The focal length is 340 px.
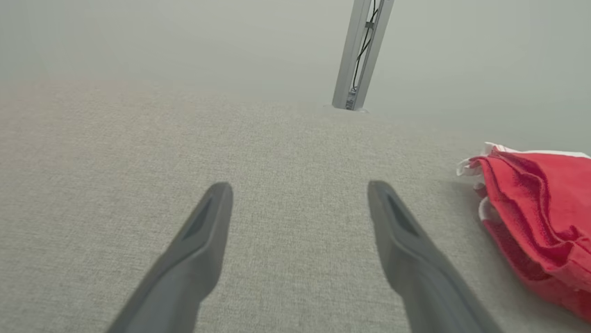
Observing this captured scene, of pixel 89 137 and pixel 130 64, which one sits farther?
pixel 130 64

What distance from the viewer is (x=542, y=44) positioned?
25.41 inches

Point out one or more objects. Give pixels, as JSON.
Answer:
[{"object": "garment", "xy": [584, 229]}]

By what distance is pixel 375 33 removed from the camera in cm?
67.3

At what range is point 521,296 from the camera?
0.697 ft

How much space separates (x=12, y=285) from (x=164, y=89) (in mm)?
292

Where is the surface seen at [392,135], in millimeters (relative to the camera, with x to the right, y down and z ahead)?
(110, -35, 386)

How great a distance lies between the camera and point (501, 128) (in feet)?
2.45

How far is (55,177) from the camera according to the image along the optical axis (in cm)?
25.3

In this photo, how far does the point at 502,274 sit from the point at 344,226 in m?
0.11

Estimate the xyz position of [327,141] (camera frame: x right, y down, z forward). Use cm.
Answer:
(3.2, -2.5, 34.9)

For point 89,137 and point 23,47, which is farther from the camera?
point 23,47

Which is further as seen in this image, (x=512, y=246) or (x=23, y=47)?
(x=23, y=47)

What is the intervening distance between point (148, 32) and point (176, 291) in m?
0.75

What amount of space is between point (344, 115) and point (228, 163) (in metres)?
0.19

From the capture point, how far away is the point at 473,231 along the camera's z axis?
25.7 cm

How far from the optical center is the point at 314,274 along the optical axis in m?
0.21

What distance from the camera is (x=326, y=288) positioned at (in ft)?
0.66
